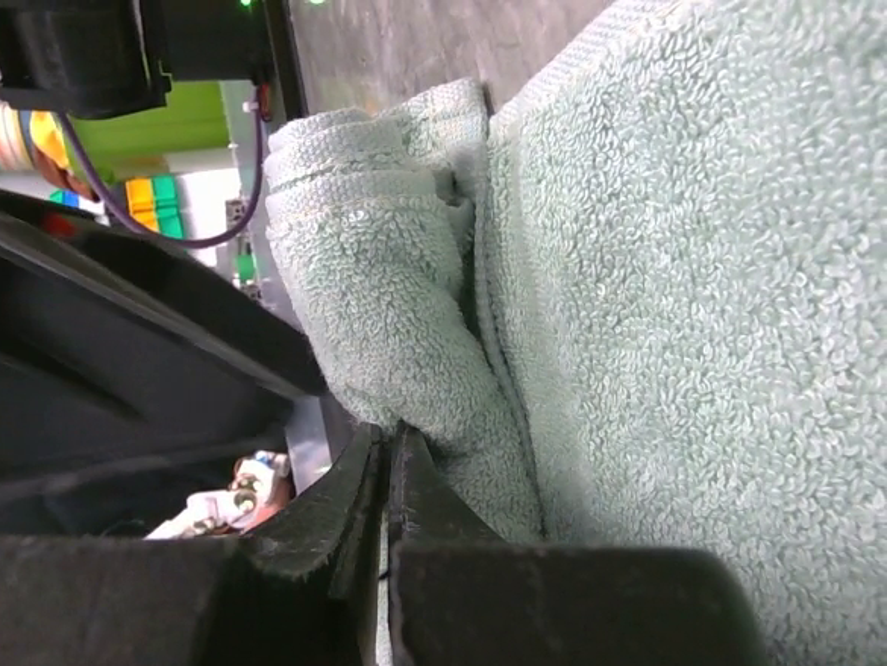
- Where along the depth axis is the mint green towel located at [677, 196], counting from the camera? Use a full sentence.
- Relative to the camera, the mint green towel located at [677, 196] sits at a depth of 3.5 in.
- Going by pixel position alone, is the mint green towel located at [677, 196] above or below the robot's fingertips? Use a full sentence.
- In the picture, the mint green towel located at [677, 196] is above the robot's fingertips.
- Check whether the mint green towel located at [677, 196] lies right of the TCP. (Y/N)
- Y.
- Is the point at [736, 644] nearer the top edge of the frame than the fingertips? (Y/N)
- N.
